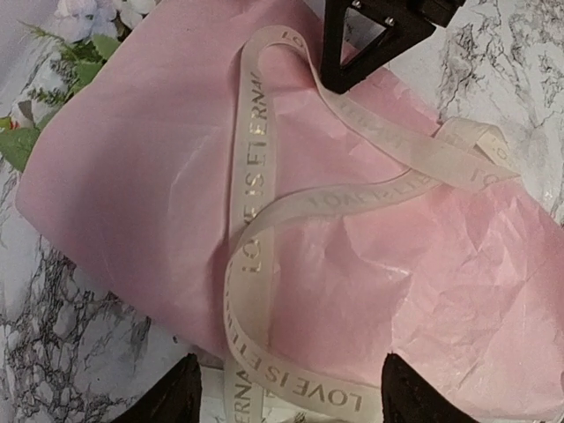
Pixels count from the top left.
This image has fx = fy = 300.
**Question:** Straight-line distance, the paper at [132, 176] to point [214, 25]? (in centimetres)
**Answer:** 11.0cm

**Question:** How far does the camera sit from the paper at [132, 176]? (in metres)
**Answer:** 0.139m

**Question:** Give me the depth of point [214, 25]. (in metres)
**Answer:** 0.161m

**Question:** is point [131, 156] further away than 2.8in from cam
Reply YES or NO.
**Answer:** YES

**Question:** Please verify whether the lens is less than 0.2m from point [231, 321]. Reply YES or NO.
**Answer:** YES

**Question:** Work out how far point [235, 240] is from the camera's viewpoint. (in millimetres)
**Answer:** 147mm

